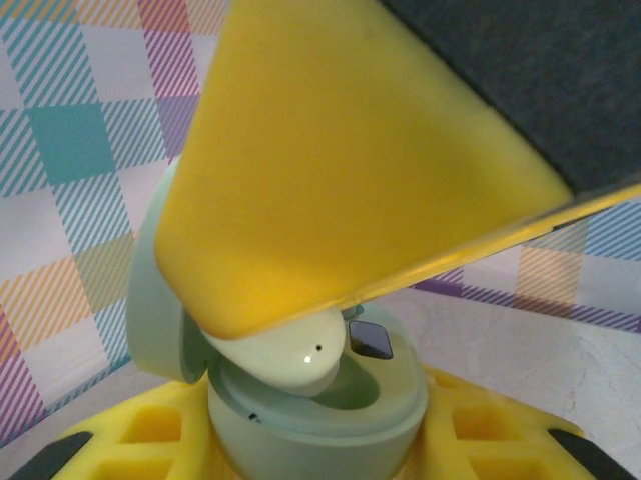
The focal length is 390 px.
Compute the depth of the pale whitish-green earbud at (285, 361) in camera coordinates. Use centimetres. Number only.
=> 6
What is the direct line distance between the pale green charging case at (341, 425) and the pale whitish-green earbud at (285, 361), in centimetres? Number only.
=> 1
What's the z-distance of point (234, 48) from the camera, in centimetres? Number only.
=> 3
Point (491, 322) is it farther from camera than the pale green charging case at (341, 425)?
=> yes
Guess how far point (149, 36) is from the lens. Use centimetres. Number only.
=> 54
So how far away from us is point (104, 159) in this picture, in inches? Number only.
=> 20
